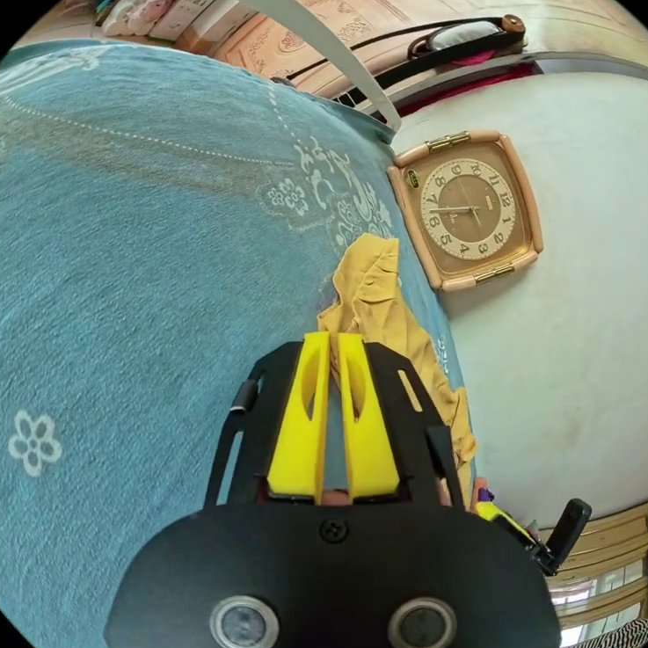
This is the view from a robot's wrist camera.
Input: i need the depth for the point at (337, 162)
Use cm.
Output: Relative to the camera, the point at (337, 162) sits at a depth of 36.4 centimetres.
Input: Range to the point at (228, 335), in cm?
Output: The distance from the camera to the point at (228, 335) is 15.2 centimetres.
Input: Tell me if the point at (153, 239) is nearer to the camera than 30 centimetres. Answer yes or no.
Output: yes
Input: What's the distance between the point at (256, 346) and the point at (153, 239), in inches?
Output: The distance of the point at (256, 346) from the point at (153, 239) is about 3.8 inches.
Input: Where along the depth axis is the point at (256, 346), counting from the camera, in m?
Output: The point at (256, 346) sits 0.169 metres from the camera.
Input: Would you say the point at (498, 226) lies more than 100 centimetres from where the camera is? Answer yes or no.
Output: no
